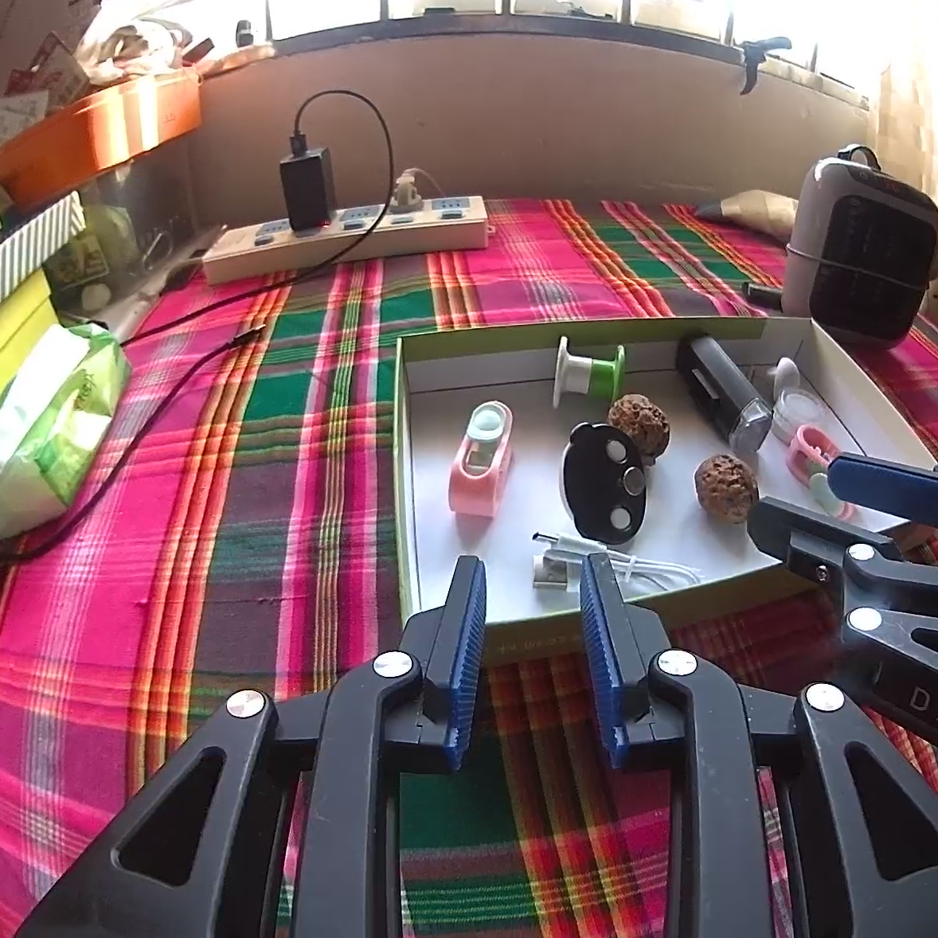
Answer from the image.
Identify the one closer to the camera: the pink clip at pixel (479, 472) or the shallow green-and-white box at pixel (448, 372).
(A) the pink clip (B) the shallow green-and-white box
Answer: A
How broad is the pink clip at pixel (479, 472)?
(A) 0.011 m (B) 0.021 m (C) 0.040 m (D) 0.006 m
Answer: B
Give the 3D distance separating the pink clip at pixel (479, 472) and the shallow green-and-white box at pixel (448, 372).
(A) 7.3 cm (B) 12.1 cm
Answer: A
